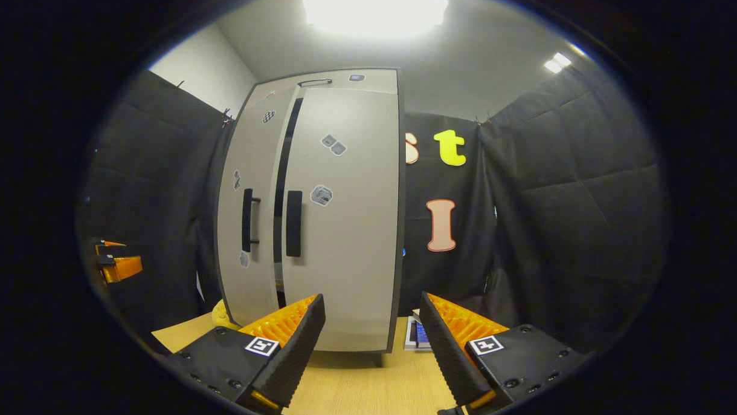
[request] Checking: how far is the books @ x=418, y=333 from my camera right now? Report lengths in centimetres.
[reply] 56.4 cm
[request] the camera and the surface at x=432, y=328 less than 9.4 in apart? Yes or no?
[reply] yes
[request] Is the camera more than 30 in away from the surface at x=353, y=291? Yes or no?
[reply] no
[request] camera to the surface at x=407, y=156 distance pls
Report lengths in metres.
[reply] 1.097 m
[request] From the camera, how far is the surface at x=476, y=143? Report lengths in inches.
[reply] 43.3 in
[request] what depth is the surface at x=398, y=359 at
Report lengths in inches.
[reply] 17.4 in
